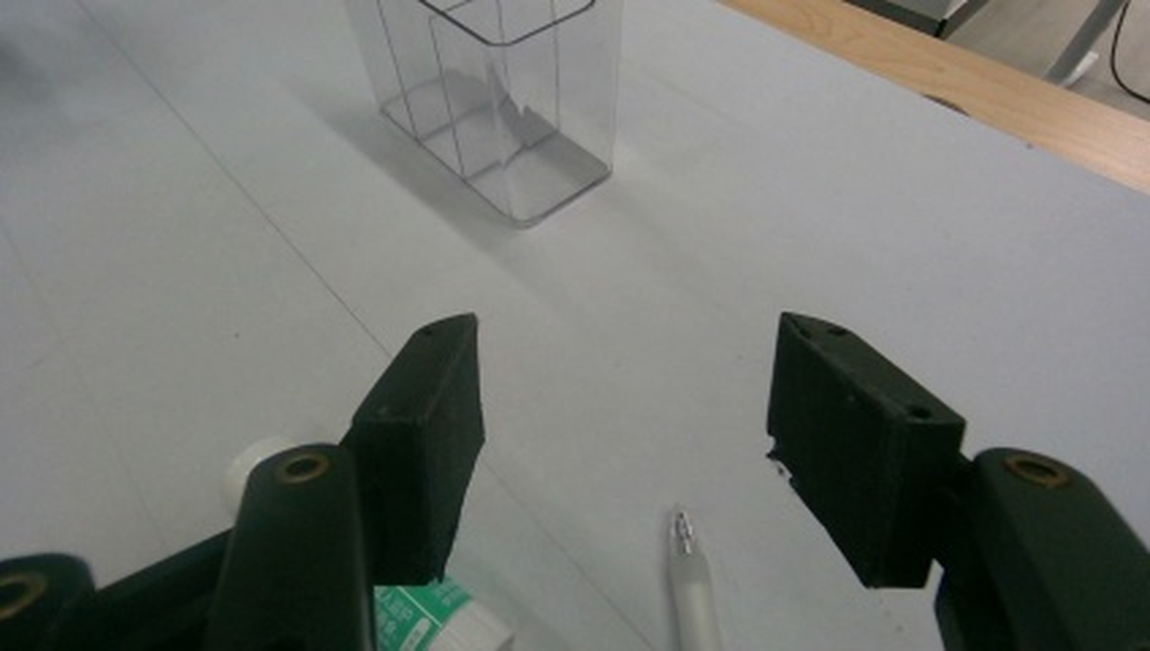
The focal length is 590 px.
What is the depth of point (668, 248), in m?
0.255
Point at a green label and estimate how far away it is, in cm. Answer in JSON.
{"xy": [413, 617], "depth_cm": 15.0}
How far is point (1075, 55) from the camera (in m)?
1.275
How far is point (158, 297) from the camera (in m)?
0.246
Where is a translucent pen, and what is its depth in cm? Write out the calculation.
Location: (695, 592)
Opposite edges: (667, 583), (710, 577)
Span in the image = sqrt((710 - 667)^2 + (583 - 577)^2) = 43 px
Physical span: about 1.3 cm
Depth = focal length * physical span / span in the image = 590 * 1.3 / 43 = 17.8 cm
